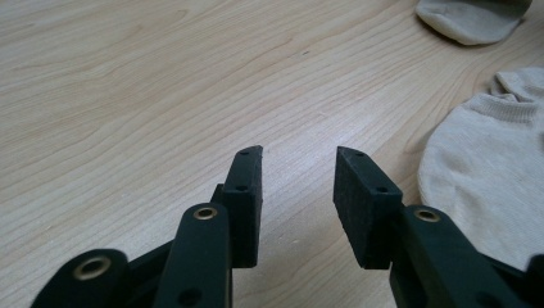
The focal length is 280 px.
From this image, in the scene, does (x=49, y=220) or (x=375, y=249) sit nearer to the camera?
(x=375, y=249)

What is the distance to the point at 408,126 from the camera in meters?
0.178

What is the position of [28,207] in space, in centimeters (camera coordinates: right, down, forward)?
(-13.2, 2.9, 15.0)

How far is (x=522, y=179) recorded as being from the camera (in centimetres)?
15.6

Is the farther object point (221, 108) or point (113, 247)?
point (221, 108)

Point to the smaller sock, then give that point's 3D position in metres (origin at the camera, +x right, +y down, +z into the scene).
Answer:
(471, 19), at (0.174, -0.117, 0.241)

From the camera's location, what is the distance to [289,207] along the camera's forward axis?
5.86 inches

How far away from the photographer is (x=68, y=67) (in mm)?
212

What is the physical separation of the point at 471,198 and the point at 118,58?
0.258m

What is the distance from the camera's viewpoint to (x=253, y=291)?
0.126 m

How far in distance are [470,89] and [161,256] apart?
22.3 cm

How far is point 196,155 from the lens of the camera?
167 mm

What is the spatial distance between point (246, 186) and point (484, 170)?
152mm

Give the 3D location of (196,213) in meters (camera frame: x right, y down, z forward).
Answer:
(-0.019, 0.015, 0.071)

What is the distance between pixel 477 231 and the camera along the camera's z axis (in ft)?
0.459

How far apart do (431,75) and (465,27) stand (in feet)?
0.239

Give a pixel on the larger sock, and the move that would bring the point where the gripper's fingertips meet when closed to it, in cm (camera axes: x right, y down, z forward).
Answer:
[474, 173], offset (10.5, 0.4, 4.3)

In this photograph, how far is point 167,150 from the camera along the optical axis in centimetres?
16.9

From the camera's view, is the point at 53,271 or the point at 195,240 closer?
the point at 195,240
